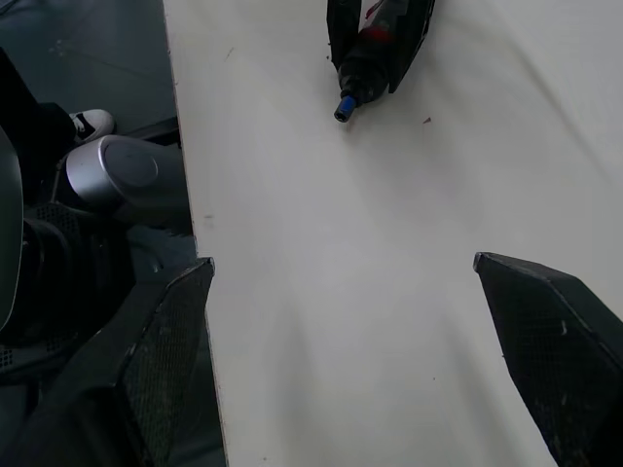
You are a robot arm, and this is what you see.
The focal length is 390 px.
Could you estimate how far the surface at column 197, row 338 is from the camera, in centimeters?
8.9
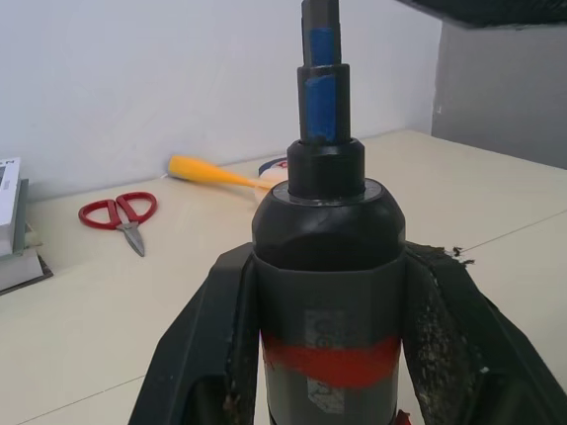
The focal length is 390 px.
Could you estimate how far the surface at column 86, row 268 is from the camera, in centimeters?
37.9
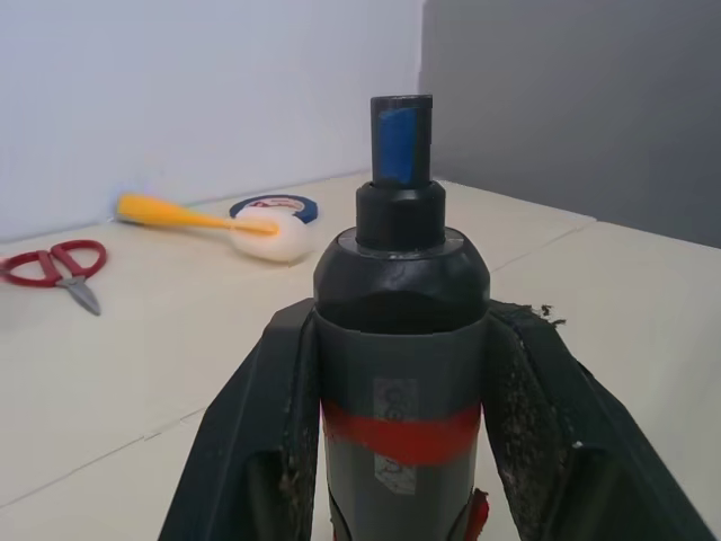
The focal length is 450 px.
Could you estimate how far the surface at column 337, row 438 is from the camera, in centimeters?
8.8
